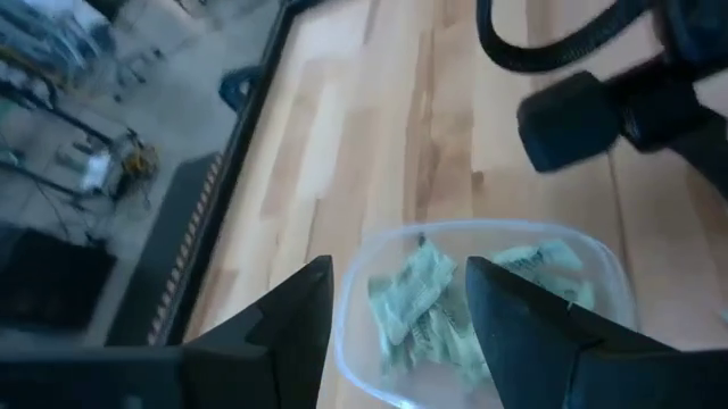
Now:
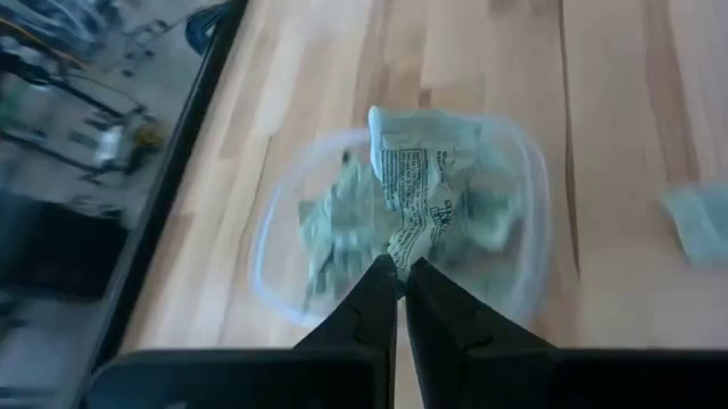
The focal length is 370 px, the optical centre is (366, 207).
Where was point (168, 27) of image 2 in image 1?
[163, 56]
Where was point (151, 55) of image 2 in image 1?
[143, 82]
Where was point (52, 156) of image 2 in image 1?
[34, 179]
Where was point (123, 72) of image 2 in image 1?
[112, 97]
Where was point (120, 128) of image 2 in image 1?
[108, 154]
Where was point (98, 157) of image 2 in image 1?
[84, 182]
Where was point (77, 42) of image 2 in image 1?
[66, 66]
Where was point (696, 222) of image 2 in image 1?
out of view
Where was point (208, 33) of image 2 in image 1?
[243, 91]
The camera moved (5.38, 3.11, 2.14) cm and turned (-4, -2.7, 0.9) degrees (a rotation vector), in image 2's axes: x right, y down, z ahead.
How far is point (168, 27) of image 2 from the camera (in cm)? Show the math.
Same point in image 1: (163, 56)
Lens distortion: small
Without the rotation = (163, 56) rotated by (4, 2.7, -0.9) degrees = (177, 32)
Parallax in x = 177 − 168 = 9 px, too small to triangulate
Depth by eye ≈ 362.0 cm
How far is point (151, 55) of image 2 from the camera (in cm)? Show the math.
Same point in image 1: (143, 82)
Lens distortion: small
Without the rotation = (143, 82) rotated by (4, 2.7, -0.9) degrees = (159, 60)
Parallax in x = 159 − 151 = 8 px, too small to triangulate
Depth by eye ≈ 351.9 cm
